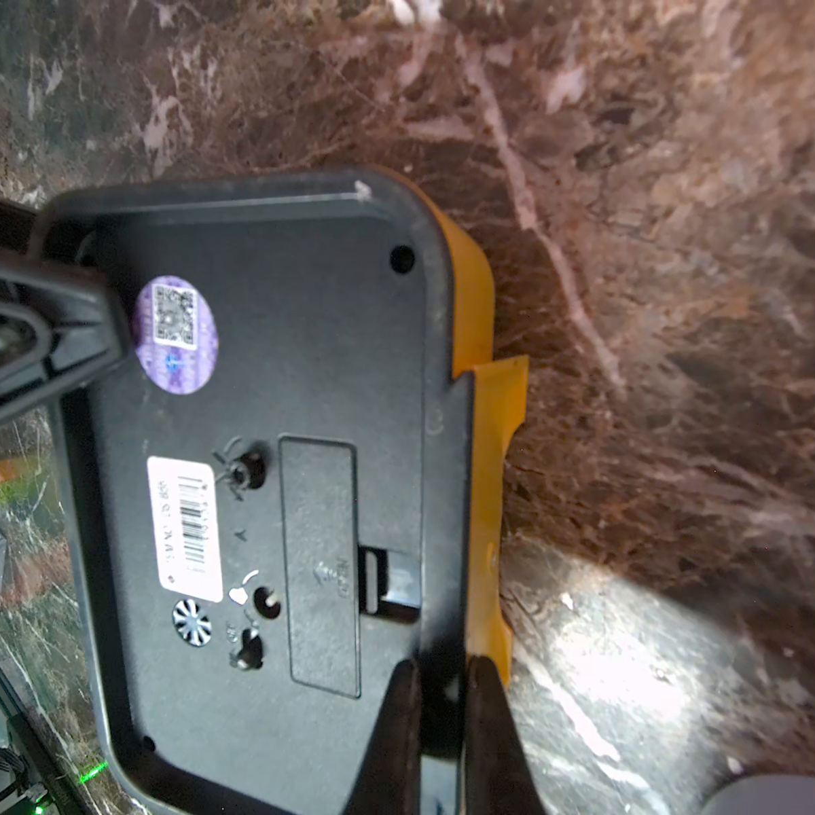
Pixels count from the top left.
1. Would moving right or moving left take the gripper away from the white barcode label?
right
2. In the picture, does the path from the white barcode label to the purple QR sticker go down or up?
up
3. Which horizontal direction in the frame should the gripper slide to get away from the purple QR sticker?
right
